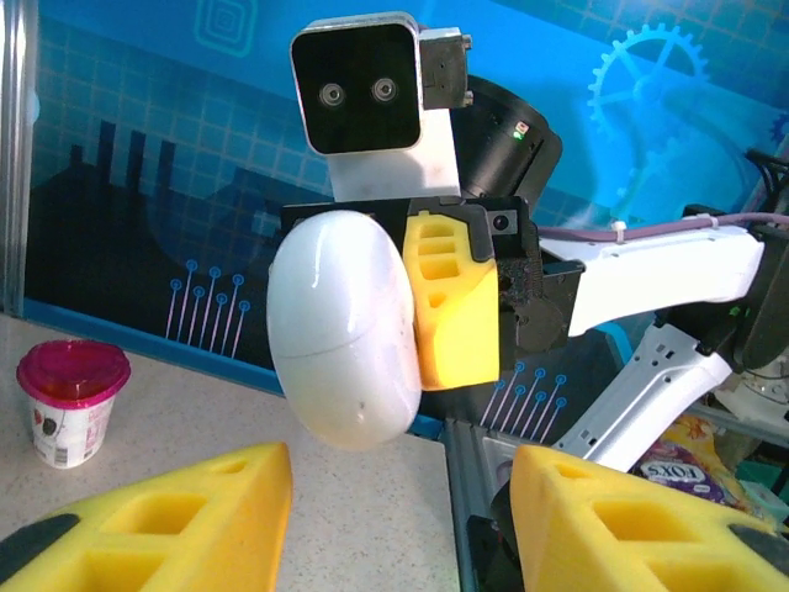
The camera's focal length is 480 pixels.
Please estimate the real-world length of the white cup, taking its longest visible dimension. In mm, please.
Approximately 125 millimeters

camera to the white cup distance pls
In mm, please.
Approximately 443 millimeters

